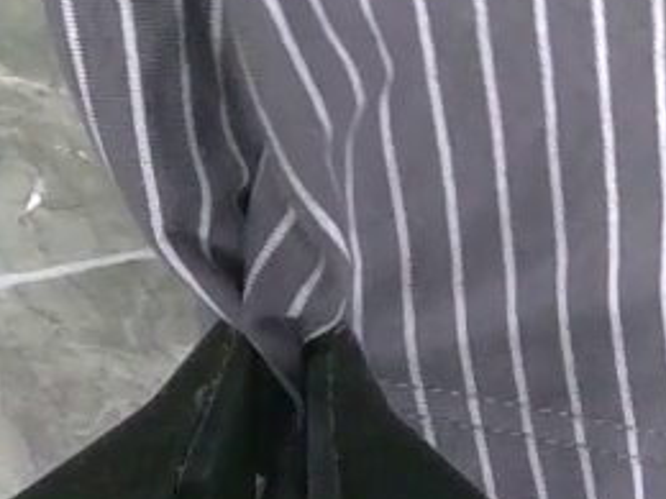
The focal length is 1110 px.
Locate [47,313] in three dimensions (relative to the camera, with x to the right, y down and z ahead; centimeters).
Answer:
(-4.0, 0.9, 15.4)

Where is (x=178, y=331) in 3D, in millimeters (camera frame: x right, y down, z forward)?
(-22, 11, 155)

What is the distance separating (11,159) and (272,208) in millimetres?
34

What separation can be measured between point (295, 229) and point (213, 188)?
0.038ft

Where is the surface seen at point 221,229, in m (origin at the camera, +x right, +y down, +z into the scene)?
(-0.014, -0.003, 0.142)

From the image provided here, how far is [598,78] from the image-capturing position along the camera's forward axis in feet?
0.430

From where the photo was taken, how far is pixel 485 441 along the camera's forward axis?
15.7 centimetres

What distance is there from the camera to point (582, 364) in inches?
5.89

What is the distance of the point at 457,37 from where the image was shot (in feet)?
0.425

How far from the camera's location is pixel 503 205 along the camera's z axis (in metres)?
0.139

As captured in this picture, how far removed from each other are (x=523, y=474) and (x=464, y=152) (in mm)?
50

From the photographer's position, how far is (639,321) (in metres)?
0.146

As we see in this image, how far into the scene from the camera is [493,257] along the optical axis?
143 mm

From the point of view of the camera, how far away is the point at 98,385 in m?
0.160

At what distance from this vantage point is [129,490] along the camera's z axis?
0.087 metres

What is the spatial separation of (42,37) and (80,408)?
57 mm

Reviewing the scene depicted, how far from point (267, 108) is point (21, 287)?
4.4 centimetres
